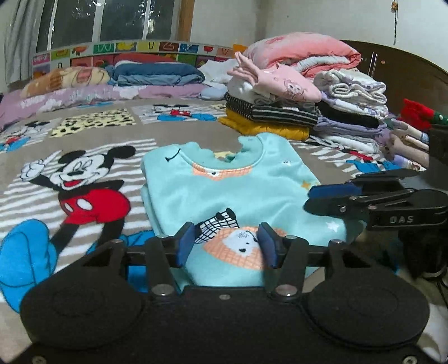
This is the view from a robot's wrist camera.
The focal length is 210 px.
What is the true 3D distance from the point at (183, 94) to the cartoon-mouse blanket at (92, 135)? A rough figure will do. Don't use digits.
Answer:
Seventy-seven centimetres
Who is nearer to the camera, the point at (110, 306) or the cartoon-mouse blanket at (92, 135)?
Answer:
The point at (110, 306)
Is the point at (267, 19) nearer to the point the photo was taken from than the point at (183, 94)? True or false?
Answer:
False
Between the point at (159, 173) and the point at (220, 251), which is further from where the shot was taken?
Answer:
The point at (159, 173)
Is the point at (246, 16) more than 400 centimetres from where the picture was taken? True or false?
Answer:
False
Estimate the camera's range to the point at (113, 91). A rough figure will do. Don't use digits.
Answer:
Ninety-three centimetres
